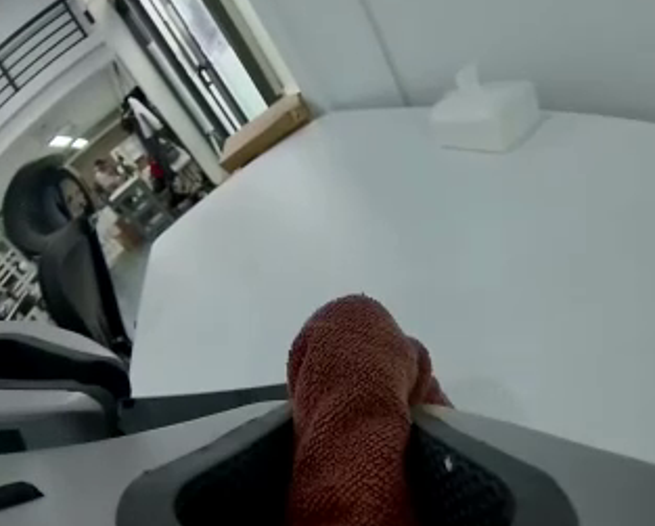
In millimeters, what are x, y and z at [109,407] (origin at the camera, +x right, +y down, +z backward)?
(-85, 56, -106)

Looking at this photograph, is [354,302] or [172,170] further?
[172,170]

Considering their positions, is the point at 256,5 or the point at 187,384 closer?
the point at 187,384

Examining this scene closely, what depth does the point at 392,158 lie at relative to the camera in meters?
0.421

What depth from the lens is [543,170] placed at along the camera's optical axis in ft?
0.817

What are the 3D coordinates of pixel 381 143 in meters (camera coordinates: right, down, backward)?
(0.086, -0.190, -0.479)

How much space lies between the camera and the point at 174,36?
2.063m

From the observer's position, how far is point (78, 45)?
3.235 metres

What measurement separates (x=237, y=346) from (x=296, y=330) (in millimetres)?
66

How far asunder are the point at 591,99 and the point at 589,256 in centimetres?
30.7

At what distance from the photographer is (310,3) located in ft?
1.929

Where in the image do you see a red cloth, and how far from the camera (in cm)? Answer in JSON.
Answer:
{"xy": [346, 430], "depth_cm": 8.2}

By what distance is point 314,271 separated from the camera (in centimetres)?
31.9

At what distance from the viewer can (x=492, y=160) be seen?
0.977 feet

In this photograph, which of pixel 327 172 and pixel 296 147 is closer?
pixel 327 172

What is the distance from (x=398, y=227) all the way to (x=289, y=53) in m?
0.736

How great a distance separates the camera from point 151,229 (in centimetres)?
368.8

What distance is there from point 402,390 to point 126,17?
4.647m
